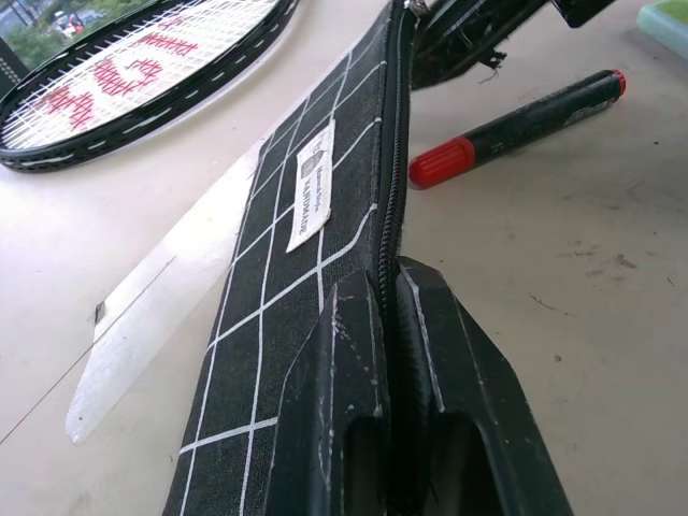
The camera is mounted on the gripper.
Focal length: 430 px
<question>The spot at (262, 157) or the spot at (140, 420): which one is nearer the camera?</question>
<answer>spot at (140, 420)</answer>
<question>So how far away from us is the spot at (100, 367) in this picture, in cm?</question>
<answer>19.4</answer>
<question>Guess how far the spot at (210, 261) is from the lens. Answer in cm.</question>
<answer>21.9</answer>
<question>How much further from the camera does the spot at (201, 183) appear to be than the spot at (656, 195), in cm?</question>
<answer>9.2</answer>
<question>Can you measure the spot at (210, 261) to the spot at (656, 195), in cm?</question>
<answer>20.7</answer>
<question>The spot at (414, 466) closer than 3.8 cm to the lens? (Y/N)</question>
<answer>N</answer>
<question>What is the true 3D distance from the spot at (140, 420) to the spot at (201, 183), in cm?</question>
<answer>15.0</answer>
